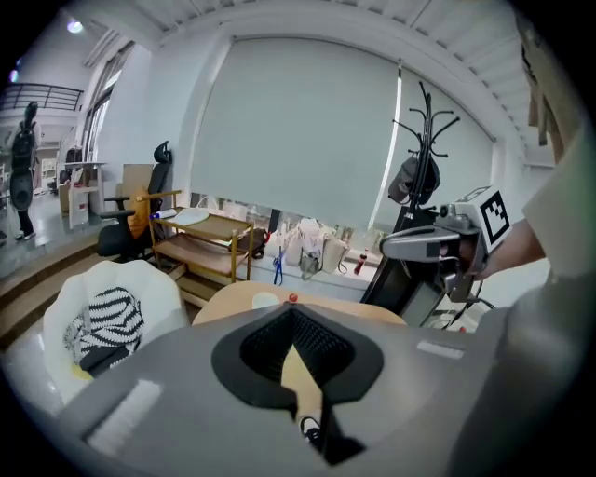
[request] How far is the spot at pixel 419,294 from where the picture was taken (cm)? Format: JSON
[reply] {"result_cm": 62.2}
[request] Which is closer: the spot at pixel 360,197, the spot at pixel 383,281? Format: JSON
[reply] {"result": "spot at pixel 383,281"}
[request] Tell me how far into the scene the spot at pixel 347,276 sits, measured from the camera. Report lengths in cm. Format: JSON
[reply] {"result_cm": 110.7}
